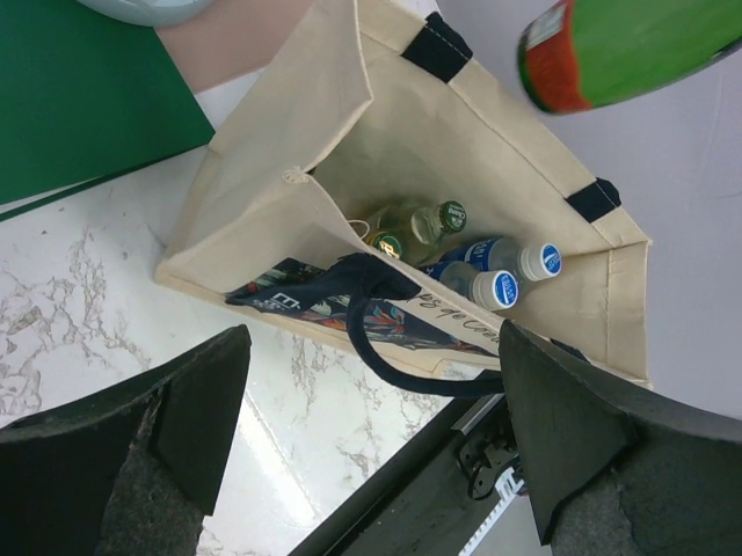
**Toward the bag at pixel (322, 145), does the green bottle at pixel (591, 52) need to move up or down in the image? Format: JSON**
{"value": "down"}

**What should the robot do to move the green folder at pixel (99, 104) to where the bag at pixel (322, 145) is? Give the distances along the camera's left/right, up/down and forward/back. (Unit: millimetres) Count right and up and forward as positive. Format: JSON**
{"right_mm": 199, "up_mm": -77, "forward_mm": -144}

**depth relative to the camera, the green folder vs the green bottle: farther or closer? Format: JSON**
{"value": "farther"}

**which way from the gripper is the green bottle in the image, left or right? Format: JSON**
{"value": "right"}

